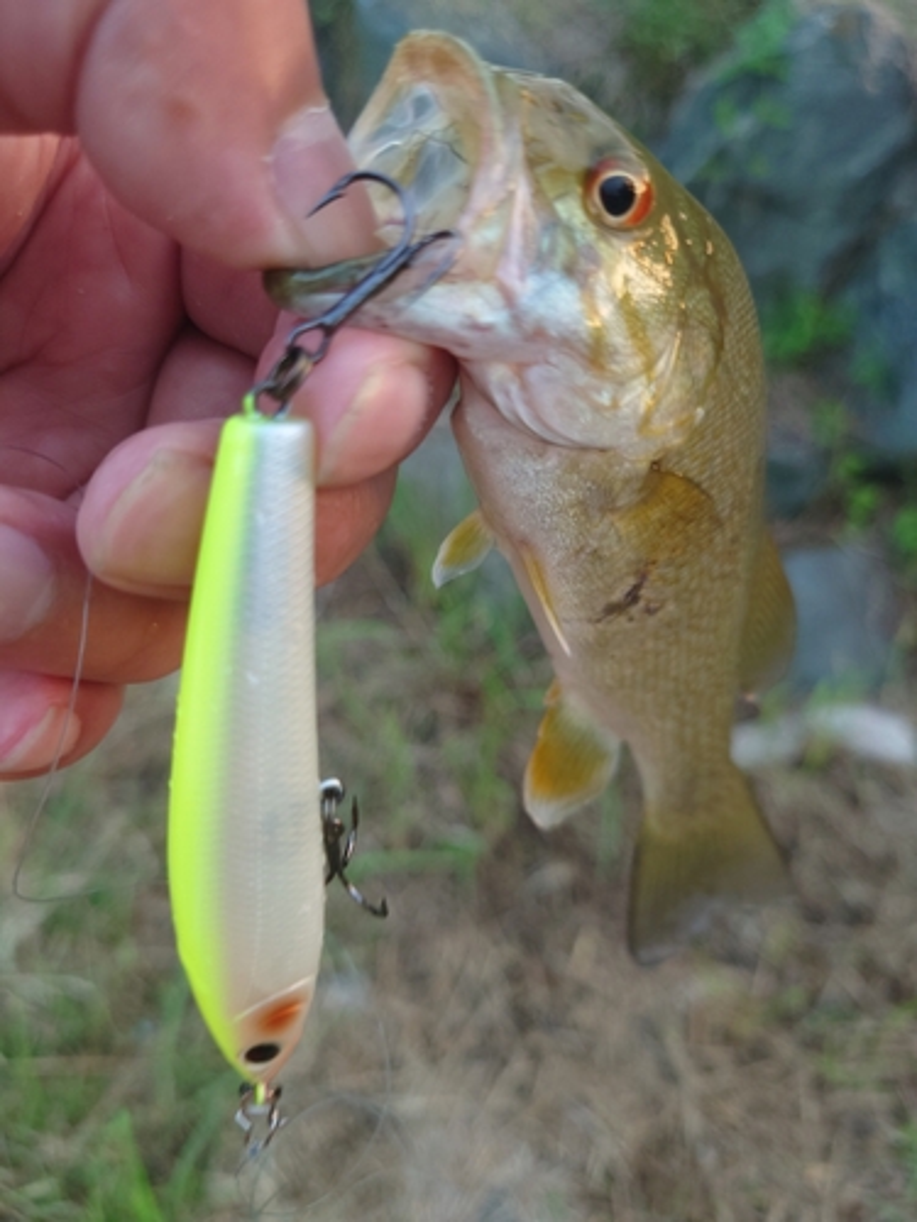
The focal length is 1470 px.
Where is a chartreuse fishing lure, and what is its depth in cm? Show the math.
Position in the image: (257, 731)
Opposite edges: (243, 1127), (353, 174)
Size in pixels = sqrt((353 - 243)^2 + (1127 - 174)^2) = 959 px
Physical size: about 10.2 cm
Distance from the camera = focal length * physical size / size in pixels = 1470 * 10.2 / 959 = 15.6 cm
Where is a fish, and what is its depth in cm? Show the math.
Position in the image: (595, 450)
Opposite edges: (470, 47), (727, 898)
Size in pixels = sqrt((727 - 470)^2 + (898 - 47)^2) = 889 px
Physical size: about 12.1 cm
Distance from the camera = focal length * physical size / size in pixels = 1470 * 12.1 / 889 = 20.0 cm
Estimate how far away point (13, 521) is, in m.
0.20
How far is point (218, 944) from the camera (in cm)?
16.0
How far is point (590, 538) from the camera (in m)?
0.21
